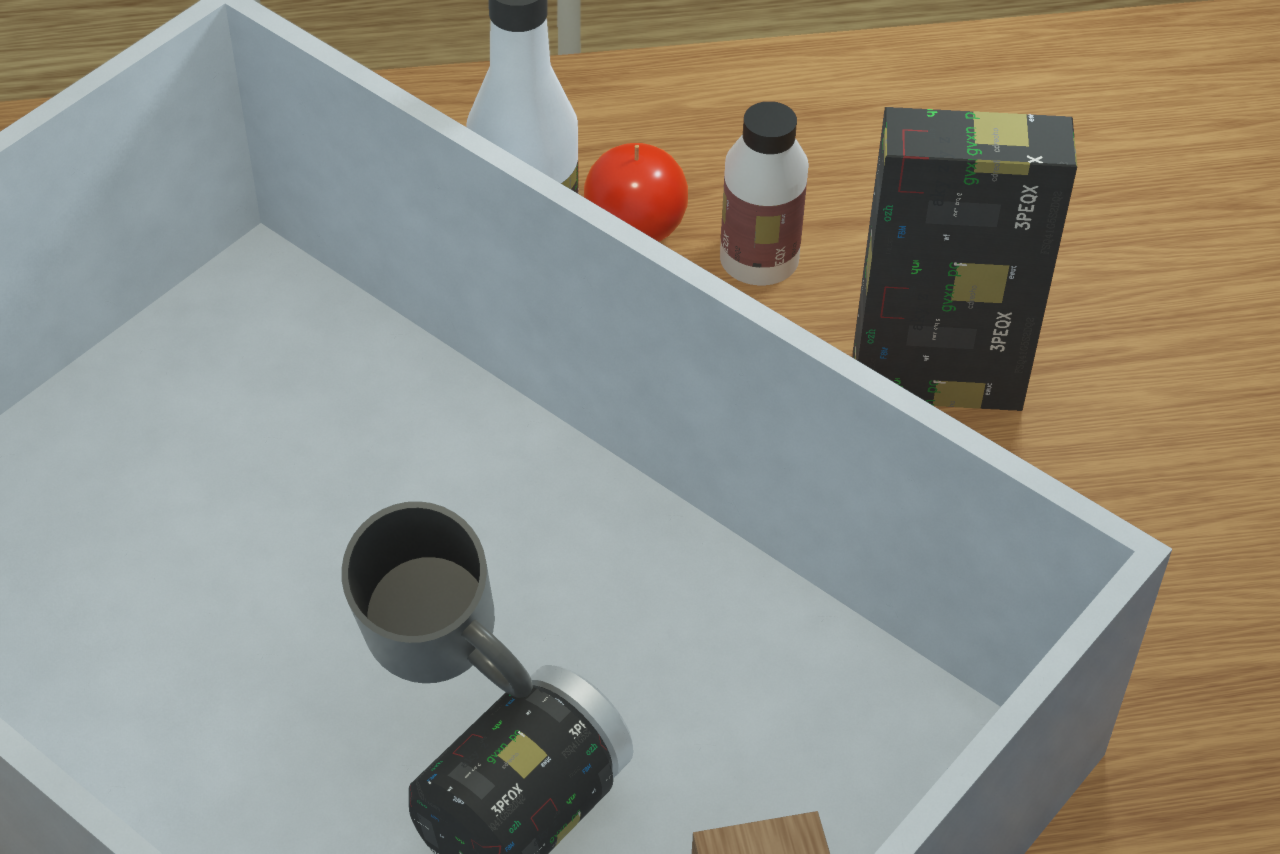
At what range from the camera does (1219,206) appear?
1358 mm

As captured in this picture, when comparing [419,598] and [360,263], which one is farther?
[360,263]

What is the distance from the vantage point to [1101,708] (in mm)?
1033

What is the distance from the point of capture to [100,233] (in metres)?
1.220

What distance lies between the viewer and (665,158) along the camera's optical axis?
4.268ft

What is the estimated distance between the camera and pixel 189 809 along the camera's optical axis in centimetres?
107.2

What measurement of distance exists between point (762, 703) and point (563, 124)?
32.3cm

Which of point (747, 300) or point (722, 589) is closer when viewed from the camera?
point (747, 300)

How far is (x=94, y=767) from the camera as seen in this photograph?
1086mm

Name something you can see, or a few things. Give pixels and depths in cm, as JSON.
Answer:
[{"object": "bottle", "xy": [764, 197], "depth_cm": 125.4}, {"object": "jar", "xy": [523, 770], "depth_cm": 101.2}]

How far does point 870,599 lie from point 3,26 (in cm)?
197.2

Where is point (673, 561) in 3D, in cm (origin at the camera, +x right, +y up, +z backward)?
(1.8, -7.1, -117.3)

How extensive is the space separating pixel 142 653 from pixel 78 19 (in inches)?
72.12

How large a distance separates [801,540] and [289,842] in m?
0.301

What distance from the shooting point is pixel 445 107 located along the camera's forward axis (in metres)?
1.406

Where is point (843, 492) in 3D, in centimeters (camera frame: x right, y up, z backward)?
(10.1, -3.2, -109.4)

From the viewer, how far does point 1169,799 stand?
3.566ft
